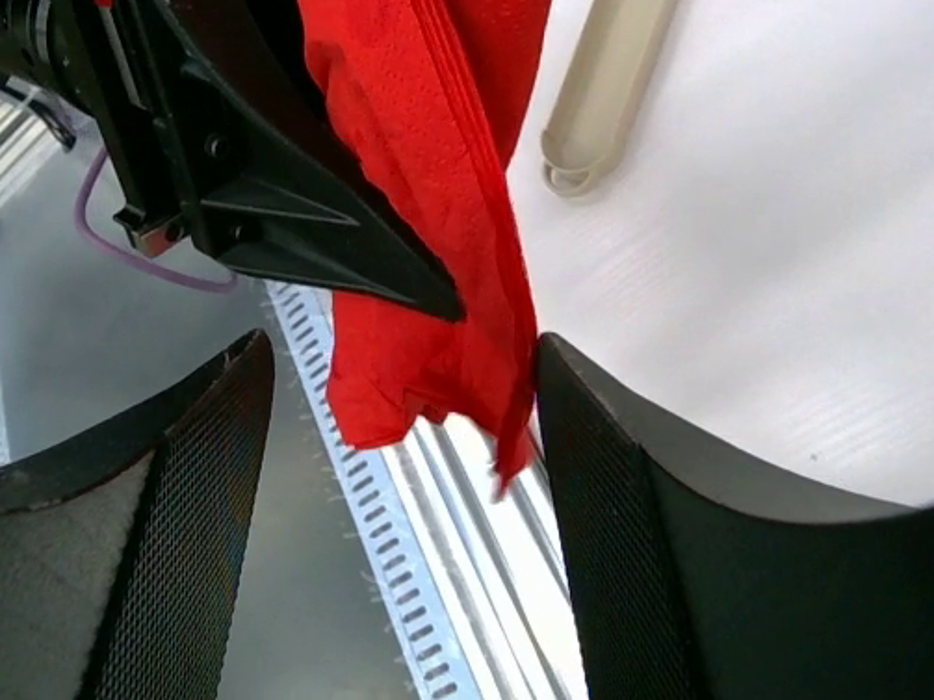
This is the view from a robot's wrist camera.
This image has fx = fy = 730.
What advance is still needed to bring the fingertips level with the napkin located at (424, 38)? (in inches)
approximately 1.8 in
